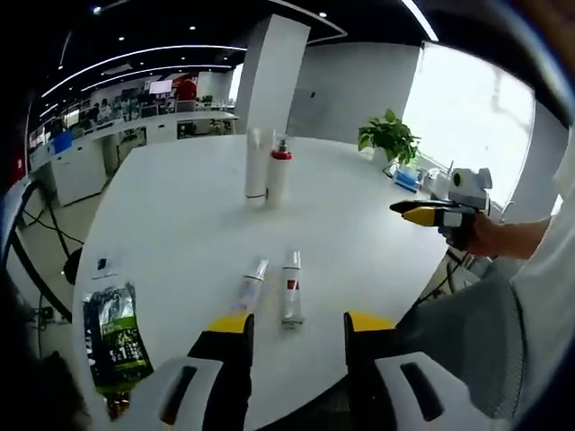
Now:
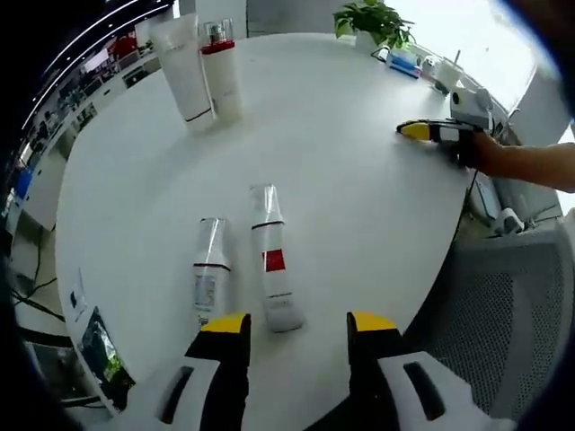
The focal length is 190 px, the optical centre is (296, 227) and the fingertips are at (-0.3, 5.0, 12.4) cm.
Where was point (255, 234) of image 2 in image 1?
[284, 272]
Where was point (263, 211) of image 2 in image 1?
[292, 261]
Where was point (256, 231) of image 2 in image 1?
[285, 270]
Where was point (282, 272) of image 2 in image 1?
[298, 290]
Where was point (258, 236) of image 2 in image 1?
[286, 273]
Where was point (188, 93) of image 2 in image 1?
[256, 179]
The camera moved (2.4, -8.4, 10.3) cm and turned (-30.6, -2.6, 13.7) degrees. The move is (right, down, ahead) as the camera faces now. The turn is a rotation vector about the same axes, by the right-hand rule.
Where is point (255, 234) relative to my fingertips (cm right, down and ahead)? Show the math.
Match in image 1: (284, 272)
Lens distortion: small
Without the rotation = (284, 272) rotated by (30.6, 2.6, -13.7) degrees = (291, 169)
Shift in y = 169 - 234 = -65 px
Pixels from centre = 169 - 227 = -58 px
Depth = (focal length * move down - pixels from centre * move ahead) / shift = (190 * (-8.4) - (-58) * 10.3) / (-65) = (-1596 - (-597.4)) / (-65) = -998.6 / (-65) = 15.4 cm
Right of the camera = (x - centre x) * depth / focal length = (255 - 296) * 15.4 / 190 = -3.3 cm
Down from the camera = (y - centre y) * depth / focal length = (234 - 227) * 15.4 / 190 = 0.6 cm
From the fingertips = (right, down, depth) - fingertips = (-3.3, 0.6, 15.4) - (-0.3, 5.0, 12.4) = (-3.0, -4.4, 3.0) cm
Between the fingers? no
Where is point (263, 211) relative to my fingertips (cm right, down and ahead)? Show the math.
Match in image 1: (292, 261)
Lens distortion: small
Without the rotation = (292, 261) rotated by (30.6, 2.6, -13.7) degrees = (297, 156)
Shift in y = 156 - 211 = -55 px
Pixels from centre = 156 - 227 = -71 px
Depth = (focal length * move down - pixels from centre * move ahead) / shift = (190 * (-8.4) - (-71) * 10.3) / (-55) = (-1596 - (-731.3)) / (-55) = -864.7 / (-55) = 15.7 cm
Right of the camera = (x - centre x) * depth / focal length = (263 - 296) * 15.7 / 190 = -2.7 cm
Down from the camera = (y - centre y) * depth / focal length = (211 - 227) * 15.7 / 190 = -1.3 cm
From the fingertips = (right, down, depth) - fingertips = (-2.7, -1.3, 15.7) - (-0.3, 5.0, 12.4) = (-2.4, -6.3, 3.3) cm
Between the fingers? no
